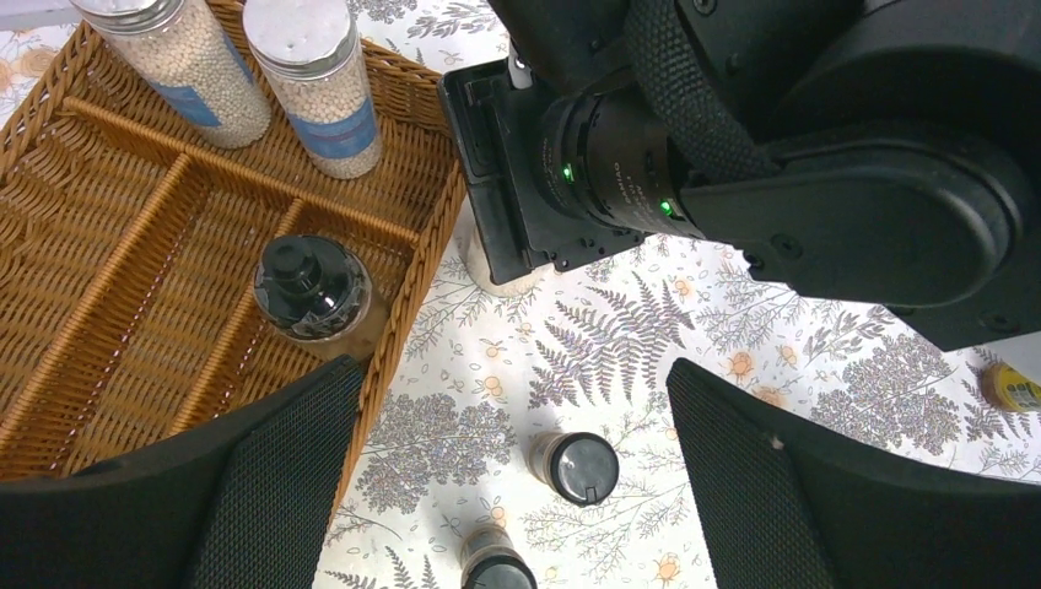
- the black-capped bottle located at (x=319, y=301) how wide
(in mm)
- 59 mm.
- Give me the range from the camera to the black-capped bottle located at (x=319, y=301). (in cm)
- 28.5 cm.
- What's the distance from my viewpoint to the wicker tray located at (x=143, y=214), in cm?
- 34.4 cm.
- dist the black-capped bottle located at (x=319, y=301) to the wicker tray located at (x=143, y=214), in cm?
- 16.2 cm.
